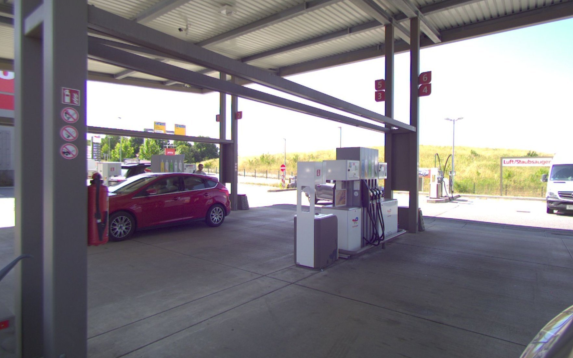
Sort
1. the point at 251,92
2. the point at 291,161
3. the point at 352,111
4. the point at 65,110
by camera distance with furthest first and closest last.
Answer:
1. the point at 291,161
2. the point at 352,111
3. the point at 251,92
4. the point at 65,110

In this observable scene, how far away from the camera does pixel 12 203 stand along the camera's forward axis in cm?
1371

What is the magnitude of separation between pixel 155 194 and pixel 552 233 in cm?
1041

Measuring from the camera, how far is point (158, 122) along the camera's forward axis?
5736cm

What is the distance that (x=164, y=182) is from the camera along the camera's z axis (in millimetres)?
9088

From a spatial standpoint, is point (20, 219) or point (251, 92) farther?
point (20, 219)

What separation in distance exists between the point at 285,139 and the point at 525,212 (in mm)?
23716

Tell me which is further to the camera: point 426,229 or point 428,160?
point 428,160

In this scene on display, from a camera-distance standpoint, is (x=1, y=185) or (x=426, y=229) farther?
(x=1, y=185)

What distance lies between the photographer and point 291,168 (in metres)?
58.6

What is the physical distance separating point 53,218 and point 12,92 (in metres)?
22.7

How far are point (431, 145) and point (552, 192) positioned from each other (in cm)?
5557

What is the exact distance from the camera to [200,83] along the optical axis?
3.90m

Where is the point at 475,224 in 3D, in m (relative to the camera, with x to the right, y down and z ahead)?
(5.92, 1.38, 10.04)

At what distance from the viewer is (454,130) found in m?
21.6

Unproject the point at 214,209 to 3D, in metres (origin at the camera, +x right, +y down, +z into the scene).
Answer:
(-2.07, 0.84, 9.38)

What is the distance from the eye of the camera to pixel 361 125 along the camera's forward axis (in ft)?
24.3

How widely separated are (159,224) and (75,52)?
6.05 meters

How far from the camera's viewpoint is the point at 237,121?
42.0 feet

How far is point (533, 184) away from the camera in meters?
37.8

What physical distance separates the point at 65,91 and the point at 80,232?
542cm

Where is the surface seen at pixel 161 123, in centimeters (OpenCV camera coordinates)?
(-2231, -959, 5771)

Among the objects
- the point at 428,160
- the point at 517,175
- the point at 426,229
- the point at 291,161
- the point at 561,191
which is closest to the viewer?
the point at 426,229
